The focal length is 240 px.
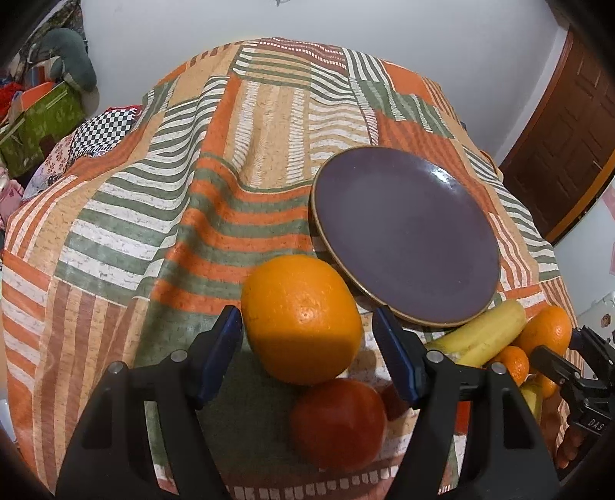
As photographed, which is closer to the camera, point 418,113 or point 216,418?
point 216,418

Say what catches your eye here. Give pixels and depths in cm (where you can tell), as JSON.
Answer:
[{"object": "bedspread", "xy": [192, 200], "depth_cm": 13.9}, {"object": "purple plate", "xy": [408, 235], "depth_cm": 18.8}, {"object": "wooden door", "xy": [557, 154]}, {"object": "red tomato", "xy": [338, 423], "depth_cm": 7.7}]

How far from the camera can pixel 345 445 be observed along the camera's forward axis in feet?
0.234

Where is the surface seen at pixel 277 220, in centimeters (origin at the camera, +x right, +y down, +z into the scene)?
(-2.4, -2.2, 18.2)

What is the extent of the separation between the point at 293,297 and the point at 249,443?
87 millimetres

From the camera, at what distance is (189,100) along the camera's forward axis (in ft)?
0.825

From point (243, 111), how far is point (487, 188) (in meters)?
0.349

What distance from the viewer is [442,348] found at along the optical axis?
4.23 inches

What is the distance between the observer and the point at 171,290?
0.119m

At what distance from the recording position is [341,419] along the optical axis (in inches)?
3.09

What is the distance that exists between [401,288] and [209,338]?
13.0cm

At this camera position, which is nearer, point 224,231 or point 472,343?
point 472,343

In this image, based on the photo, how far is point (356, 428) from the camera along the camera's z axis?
0.076m

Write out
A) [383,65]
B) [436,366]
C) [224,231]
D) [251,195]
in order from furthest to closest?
[383,65] > [251,195] > [224,231] > [436,366]

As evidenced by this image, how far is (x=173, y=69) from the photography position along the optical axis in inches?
30.01

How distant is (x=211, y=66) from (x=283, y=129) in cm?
18.9

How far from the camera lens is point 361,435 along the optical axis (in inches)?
2.93

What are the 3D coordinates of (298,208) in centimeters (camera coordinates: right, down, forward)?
(-0.8, -3.2, 18.6)
